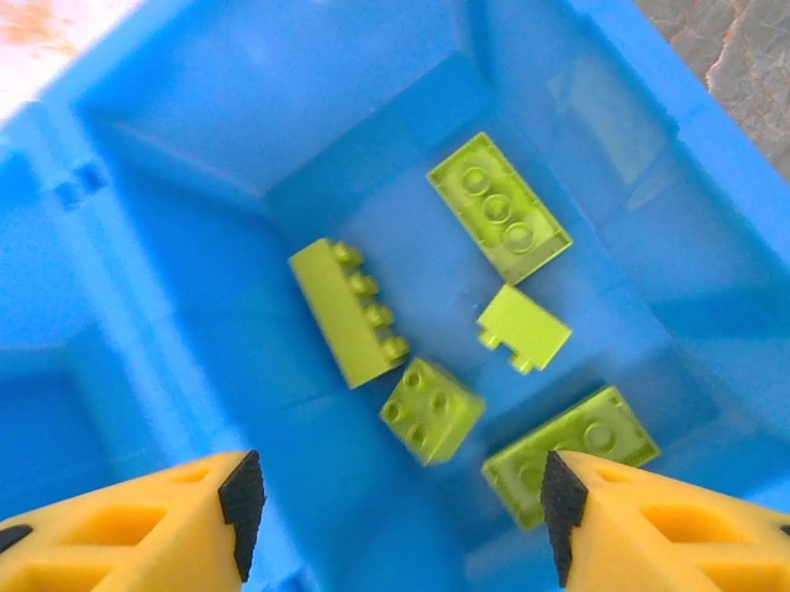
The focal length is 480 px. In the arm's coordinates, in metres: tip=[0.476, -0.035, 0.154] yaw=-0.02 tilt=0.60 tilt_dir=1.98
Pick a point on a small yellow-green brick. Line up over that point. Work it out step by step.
Small yellow-green brick: at (431, 408)
Going straight down, the gripper lands at: (478, 395)
Gap right in the picture ≈ -0.019 m
Gap up in the picture ≈ -0.005 m
Picture right, in the arm's axes = (cos(yaw), sin(yaw)) = (cos(-0.02), sin(-0.02)) = (1.000, -0.020)
Picture up, in the arm's axes = (-sin(yaw), cos(yaw)) = (0.020, 1.000)
Move = gap right · picture right + gap up · picture up = -0.019 · (1.000, -0.020) + (-0.005) · (0.020, 1.000) = (-0.019, -0.005) m
Goal = tip + move = (0.476, -0.035) + (-0.019, -0.005) = (0.457, -0.040) m
Distance to move = √((-0.019)² + (-0.005)²) = 0.01965 m
Already lined up (within 0.02 m)? 0.01965 < 0.02, so yes
